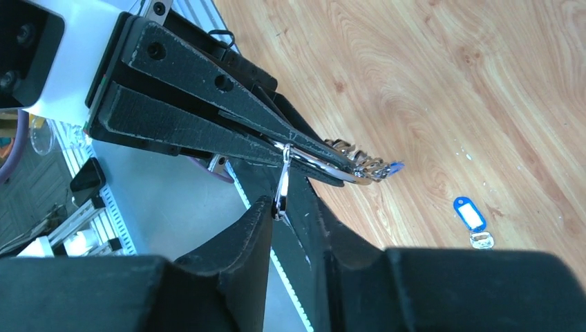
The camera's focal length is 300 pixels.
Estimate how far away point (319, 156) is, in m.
0.16
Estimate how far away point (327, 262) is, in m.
0.08
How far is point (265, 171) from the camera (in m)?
0.51
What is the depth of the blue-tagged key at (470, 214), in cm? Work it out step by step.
Physical span ≈ 5.0 cm
Edges: (458, 197), (481, 231)
Span in the image = sqrt((481 - 458)^2 + (231 - 197)^2) = 41 px
Depth = focal length * physical span / span in the image = 300 * 5.0 / 41 = 36.6 cm
